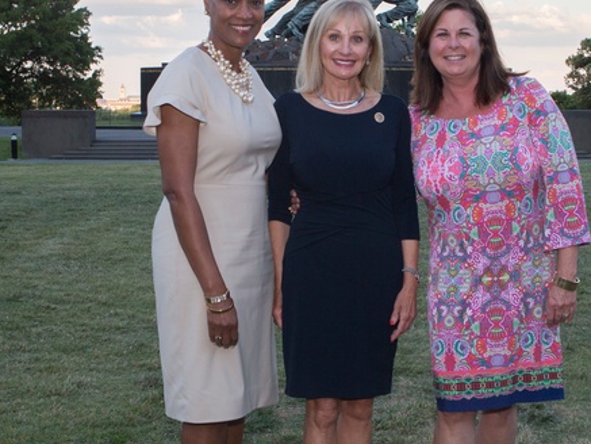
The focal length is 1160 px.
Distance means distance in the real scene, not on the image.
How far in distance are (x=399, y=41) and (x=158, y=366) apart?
2347 centimetres

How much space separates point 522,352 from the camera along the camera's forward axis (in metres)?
3.72

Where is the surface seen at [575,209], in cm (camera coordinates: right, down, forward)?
(89, -4, 366)

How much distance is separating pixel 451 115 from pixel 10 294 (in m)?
5.87

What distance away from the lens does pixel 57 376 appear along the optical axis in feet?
20.8

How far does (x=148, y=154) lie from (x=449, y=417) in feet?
80.7

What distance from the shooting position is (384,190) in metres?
3.55

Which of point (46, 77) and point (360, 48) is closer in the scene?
point (360, 48)

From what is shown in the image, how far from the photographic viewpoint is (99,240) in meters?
11.8

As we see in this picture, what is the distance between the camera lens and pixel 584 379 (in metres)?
6.16

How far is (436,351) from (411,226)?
41cm

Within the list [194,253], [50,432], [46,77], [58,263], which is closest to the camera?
[194,253]

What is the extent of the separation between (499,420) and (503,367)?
0.23 m

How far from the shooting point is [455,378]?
3.65 meters

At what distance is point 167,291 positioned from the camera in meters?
3.49

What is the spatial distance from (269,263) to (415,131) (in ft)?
2.12

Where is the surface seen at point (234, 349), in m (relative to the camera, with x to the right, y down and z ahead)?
(-0.18, 0.38, 3.52)

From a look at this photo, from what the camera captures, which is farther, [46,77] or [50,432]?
[46,77]

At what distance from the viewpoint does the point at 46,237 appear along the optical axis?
39.6 ft

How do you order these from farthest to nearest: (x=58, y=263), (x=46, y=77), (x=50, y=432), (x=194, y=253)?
(x=46, y=77) → (x=58, y=263) → (x=50, y=432) → (x=194, y=253)

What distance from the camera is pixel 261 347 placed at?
142 inches

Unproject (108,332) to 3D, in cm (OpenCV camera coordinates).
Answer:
(-119, 70, 755)

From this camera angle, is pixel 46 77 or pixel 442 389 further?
pixel 46 77
